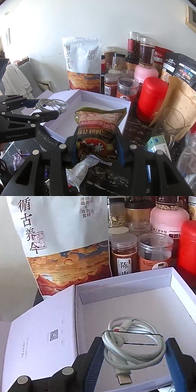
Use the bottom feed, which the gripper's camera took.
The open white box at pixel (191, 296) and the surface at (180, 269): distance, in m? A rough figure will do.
0.11 metres
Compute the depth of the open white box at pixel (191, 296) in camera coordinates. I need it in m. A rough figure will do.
0.27 metres
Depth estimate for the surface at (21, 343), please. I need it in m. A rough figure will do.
0.30 metres
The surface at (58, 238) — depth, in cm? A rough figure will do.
29 centimetres
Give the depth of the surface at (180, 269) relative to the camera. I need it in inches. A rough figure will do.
14 inches
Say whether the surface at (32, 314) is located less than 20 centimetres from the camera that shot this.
no
